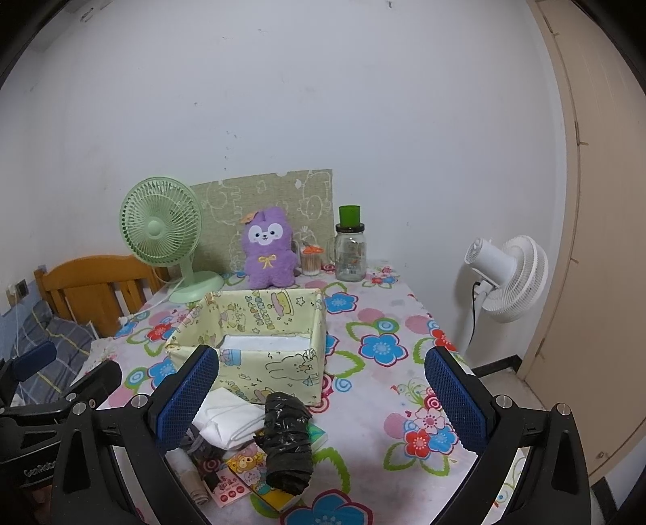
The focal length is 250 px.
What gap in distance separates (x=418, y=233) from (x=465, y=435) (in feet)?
2.411

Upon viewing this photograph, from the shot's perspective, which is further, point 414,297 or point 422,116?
point 422,116

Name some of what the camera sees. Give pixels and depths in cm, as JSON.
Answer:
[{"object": "black plastic roll", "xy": [289, 440], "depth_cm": 19.8}, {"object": "small cartoon booklet", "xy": [246, 465], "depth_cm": 18.2}, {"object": "white floor fan", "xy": [509, 279], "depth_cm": 57.9}, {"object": "purple plush toy", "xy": [269, 255], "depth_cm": 59.8}, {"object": "green lid", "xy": [349, 216], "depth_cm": 56.8}, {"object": "folded white cloth", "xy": [230, 420], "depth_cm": 21.0}]

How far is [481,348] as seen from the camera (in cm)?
98.5

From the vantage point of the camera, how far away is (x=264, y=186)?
648 millimetres

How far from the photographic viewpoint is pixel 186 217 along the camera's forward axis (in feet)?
1.548

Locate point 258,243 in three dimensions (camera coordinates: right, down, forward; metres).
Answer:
(-0.156, -0.083, 0.603)

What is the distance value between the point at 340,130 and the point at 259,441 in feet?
2.286

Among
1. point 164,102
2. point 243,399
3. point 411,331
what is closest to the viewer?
point 243,399

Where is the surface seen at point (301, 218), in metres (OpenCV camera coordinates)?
(-0.056, -0.164, 0.692)

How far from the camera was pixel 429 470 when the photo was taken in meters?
0.185

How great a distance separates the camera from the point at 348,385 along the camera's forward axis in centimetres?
31.8

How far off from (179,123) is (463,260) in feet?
3.366

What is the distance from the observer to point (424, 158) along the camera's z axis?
63.5 centimetres

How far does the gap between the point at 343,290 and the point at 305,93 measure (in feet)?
1.788

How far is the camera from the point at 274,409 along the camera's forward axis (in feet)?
0.728

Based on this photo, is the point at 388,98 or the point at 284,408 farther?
the point at 388,98

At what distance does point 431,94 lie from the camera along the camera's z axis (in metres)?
0.550
